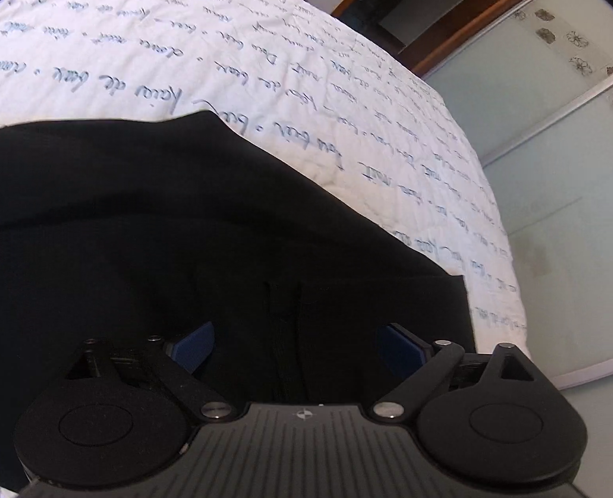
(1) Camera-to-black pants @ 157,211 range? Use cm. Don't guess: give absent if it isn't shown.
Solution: 14.5 centimeters.
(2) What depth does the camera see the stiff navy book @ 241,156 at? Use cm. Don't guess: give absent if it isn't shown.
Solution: absent
